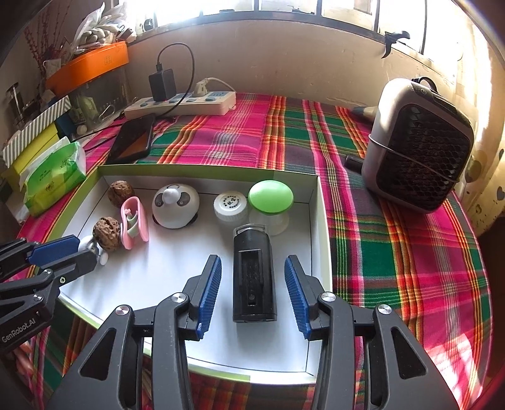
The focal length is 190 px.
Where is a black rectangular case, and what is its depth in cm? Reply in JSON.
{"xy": [254, 274], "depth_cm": 11.2}
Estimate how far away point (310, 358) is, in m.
0.094
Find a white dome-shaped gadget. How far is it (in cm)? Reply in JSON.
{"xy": [176, 206], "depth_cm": 15.2}
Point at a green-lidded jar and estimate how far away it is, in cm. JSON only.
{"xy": [270, 197], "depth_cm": 13.8}
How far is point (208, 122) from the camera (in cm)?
29.0
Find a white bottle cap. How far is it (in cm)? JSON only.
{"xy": [229, 205], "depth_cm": 15.0}
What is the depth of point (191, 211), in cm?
15.6
